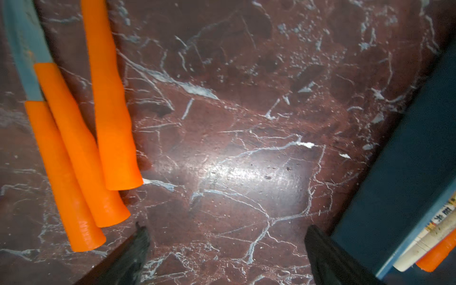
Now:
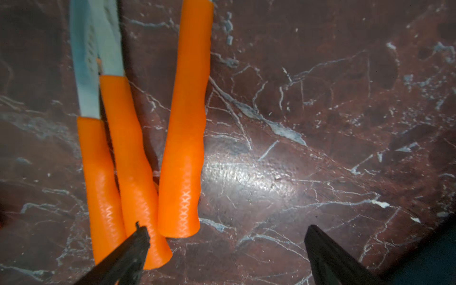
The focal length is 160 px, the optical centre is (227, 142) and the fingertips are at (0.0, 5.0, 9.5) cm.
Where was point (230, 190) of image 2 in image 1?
[167, 150]
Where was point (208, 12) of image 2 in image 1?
[100, 1]
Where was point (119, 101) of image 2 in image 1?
[51, 82]
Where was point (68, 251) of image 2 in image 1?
[46, 227]
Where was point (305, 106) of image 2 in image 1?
[205, 64]
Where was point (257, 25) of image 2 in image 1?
[145, 6]
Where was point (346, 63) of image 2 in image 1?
[225, 24]
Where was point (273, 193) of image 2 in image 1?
[205, 146]
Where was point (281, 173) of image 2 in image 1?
[205, 127]
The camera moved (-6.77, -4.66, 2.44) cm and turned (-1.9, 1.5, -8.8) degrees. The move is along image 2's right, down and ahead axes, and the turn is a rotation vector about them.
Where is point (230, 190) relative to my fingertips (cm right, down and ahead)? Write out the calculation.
In image 1: (167, 150)
Lens distortion: small
With the camera's turn undone = (167, 150) rotated by (1.9, -1.5, 8.8) degrees = (162, 135)
Shift in x = 162 − 230 = -68 px
Pixels from centre = 162 − 227 = -65 px
Depth = (focal length × move right − pixels from centre × move ahead) ÷ shift = (160 × (-6.77) − (-65) × 2.44) ÷ (-68) = (-1083.2 − (-158.6)) ÷ (-68) = -924.6 ÷ (-68) = 13.6 cm
Right of the camera ≈ 0.2 cm
Down from the camera ≈ 3.8 cm
Offset = (right, down, depth) − fingertips = (0.2, 3.8, 13.6) − (0.0, 5.0, 9.5) = (0.2, -1.2, 4.1) cm
Between the fingers? no
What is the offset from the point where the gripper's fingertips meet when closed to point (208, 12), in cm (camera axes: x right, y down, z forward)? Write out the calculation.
In image 1: (100, 1)
Lens distortion: small
With the camera's turn undone = (100, 1) rotated by (1.9, -1.5, 8.8) degrees = (114, -31)
Shift in x = 114 − 208 = -94 px
Pixels from centre = 114 − 227 = -113 px
Depth = (focal length × move right − pixels from centre × move ahead) ÷ shift = (160 × (-6.77) − (-113) × 2.44) ÷ (-94) = (-1083.2 − (-275.72)) ÷ (-94) = -807.48 ÷ (-94) = 8.6 cm
Right of the camera ≈ -1.0 cm
Down from the camera ≈ -6.5 cm
Offset = (right, down, depth) − fingertips = (-1.0, -6.5, 8.6) − (0.0, 5.0, 9.5) = (-1.0, -11.5, -0.9) cm
Between the fingers? no
